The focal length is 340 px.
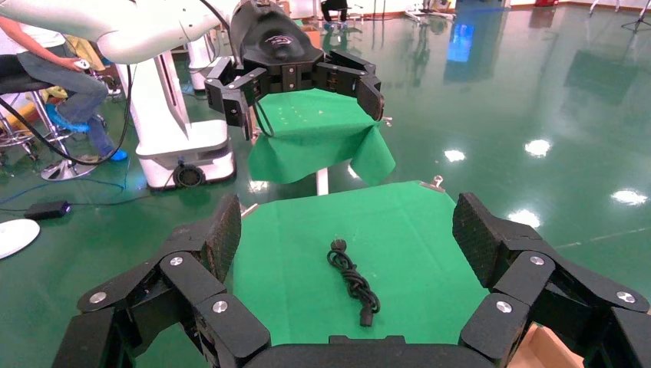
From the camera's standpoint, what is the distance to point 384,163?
1.366 m

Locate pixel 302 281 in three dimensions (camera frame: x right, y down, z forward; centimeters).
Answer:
(-4.7, 17.9, 63.7)

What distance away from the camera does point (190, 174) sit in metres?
1.776

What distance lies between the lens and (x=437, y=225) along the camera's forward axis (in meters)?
0.765

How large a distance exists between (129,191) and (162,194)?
0.616 feet

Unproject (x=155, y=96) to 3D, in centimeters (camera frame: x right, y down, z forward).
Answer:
(-79.4, -41.9, 153.5)

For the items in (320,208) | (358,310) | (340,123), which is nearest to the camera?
(358,310)

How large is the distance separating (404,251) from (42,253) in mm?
1547

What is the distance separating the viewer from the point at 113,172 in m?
1.932

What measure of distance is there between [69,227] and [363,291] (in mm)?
1591

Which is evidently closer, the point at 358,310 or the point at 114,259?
the point at 358,310

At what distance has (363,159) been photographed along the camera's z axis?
1417 mm

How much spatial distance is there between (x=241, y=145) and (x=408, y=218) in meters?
1.609

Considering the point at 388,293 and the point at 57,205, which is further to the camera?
the point at 57,205

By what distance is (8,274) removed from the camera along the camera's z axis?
51.78 inches

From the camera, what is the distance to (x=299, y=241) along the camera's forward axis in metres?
0.727

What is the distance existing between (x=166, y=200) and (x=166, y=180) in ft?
0.361

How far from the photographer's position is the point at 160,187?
1.760 m

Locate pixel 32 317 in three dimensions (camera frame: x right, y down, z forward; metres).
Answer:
(-1.033, 0.453, 1.162)

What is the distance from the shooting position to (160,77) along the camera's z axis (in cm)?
148.1

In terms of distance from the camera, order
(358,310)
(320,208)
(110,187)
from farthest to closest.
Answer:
(110,187) > (320,208) > (358,310)

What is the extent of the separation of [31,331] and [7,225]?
69.0 cm
